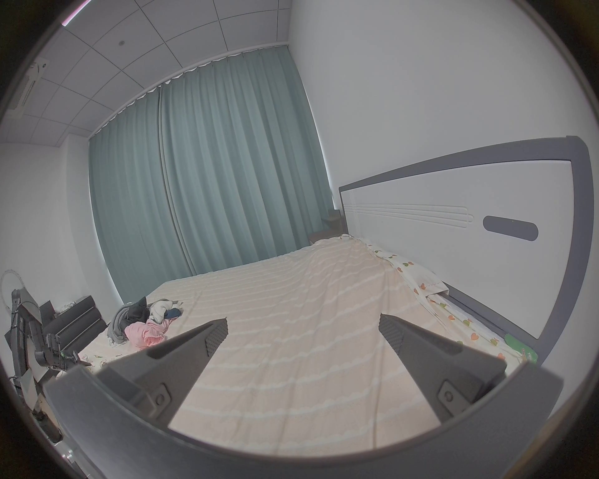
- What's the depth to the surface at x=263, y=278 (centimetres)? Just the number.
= 103.0
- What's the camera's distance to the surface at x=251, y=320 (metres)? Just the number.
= 0.611
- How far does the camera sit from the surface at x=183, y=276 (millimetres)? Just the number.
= 1643
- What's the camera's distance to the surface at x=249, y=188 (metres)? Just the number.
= 1.561
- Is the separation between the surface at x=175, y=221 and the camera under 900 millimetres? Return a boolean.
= False
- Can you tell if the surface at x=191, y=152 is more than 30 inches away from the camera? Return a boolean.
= True
